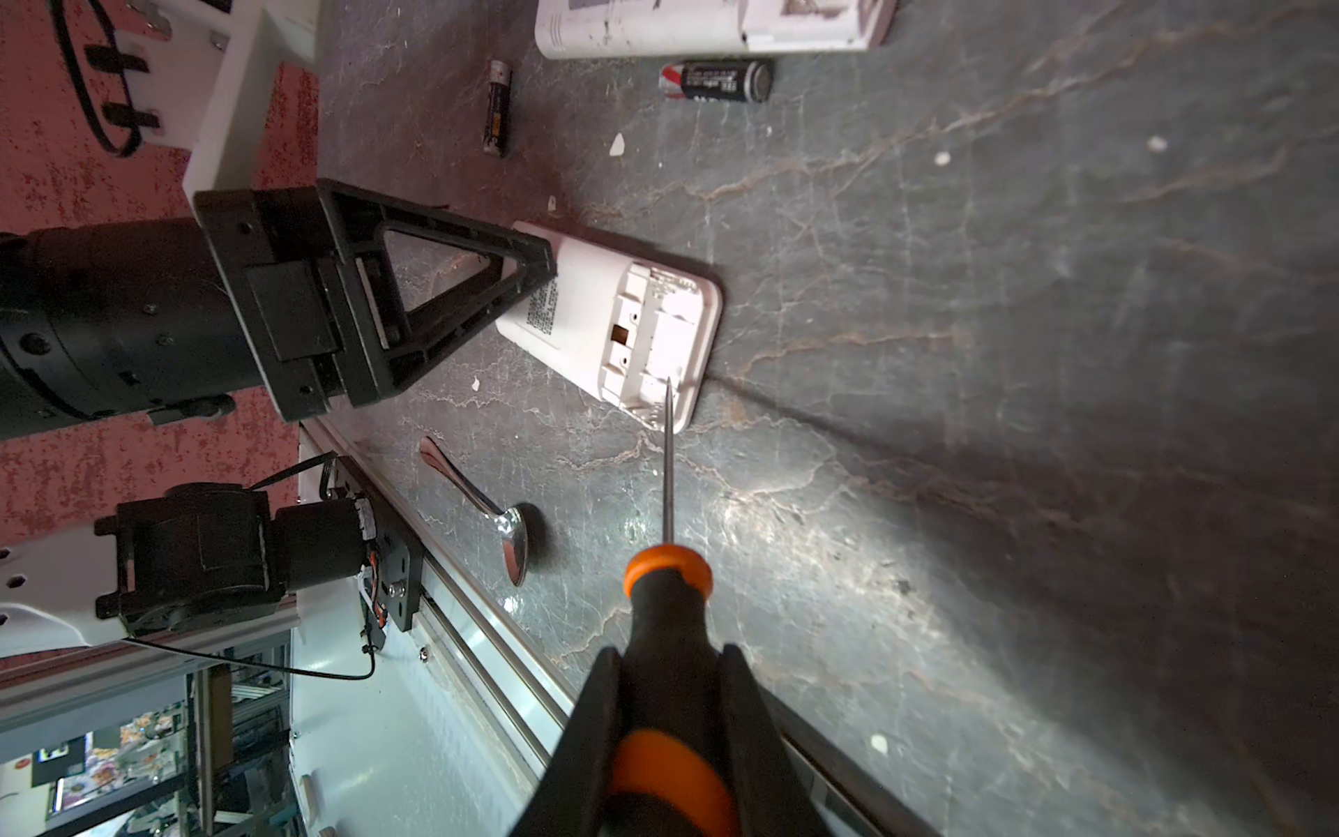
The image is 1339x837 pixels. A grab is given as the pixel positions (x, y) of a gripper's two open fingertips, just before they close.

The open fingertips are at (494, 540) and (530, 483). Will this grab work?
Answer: No

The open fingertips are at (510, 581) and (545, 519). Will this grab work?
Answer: Yes

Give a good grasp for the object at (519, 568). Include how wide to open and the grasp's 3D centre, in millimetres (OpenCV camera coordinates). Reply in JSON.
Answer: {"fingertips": [[498, 585], [552, 496]], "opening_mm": 78, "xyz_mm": [-73, 68, 249]}

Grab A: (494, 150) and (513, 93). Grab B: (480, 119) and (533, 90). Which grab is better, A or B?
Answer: B

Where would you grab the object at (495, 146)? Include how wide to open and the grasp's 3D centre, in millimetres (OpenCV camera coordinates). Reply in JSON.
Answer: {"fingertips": [[483, 103], [527, 116]], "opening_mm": 50, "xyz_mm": [-83, -148, 251]}

